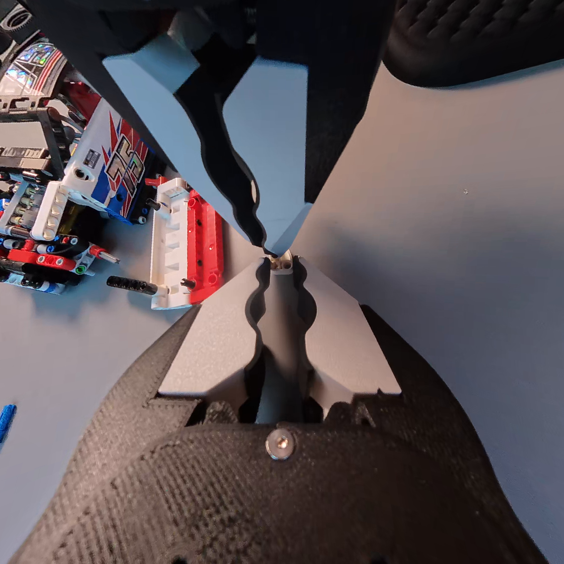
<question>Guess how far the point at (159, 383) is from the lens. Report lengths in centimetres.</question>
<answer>6.6 centimetres</answer>
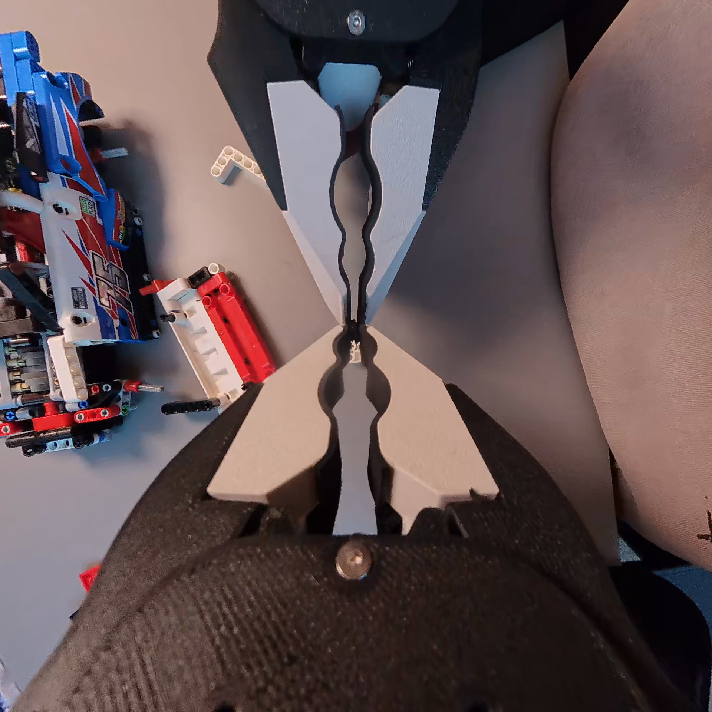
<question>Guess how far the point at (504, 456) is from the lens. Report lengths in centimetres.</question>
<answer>7.3 centimetres</answer>
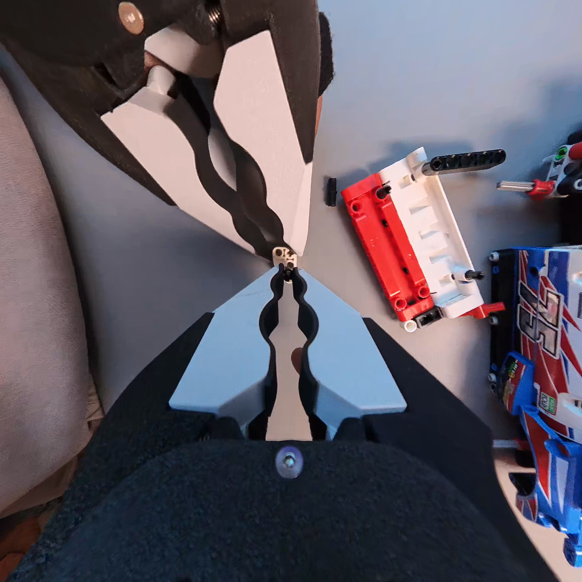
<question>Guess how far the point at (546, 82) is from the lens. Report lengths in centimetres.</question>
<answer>12.6 centimetres</answer>
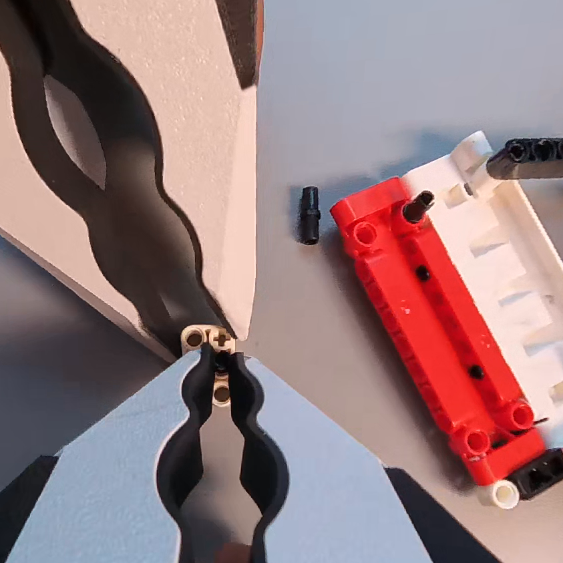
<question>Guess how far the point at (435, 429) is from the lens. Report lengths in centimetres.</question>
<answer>15.8 centimetres</answer>
